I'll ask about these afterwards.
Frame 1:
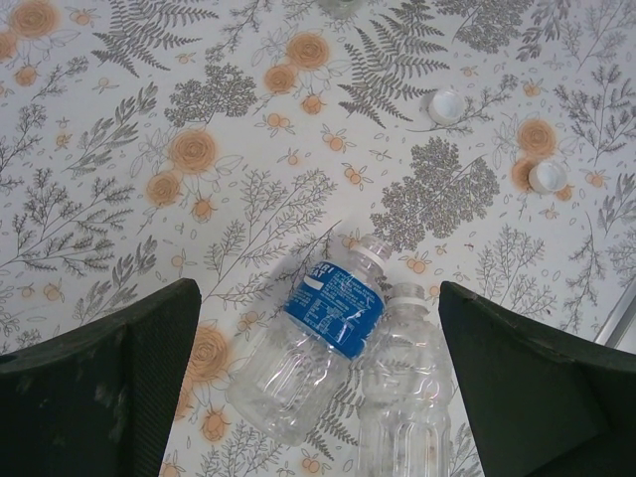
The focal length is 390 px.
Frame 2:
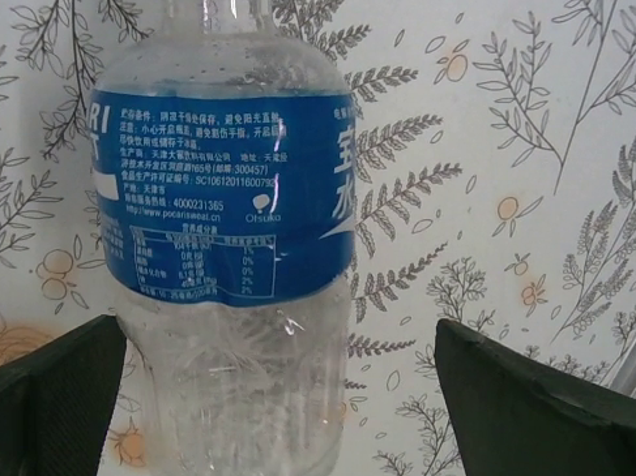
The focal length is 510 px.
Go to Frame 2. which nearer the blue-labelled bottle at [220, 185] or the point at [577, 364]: The blue-labelled bottle at [220, 185].
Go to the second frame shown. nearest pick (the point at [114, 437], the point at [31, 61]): The point at [31, 61].
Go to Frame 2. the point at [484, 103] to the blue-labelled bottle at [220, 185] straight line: 111 mm.
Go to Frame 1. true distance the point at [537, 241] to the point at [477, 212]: 62 mm.
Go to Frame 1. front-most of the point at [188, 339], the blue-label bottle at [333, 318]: The point at [188, 339].
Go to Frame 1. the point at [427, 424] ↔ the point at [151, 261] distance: 264 mm.
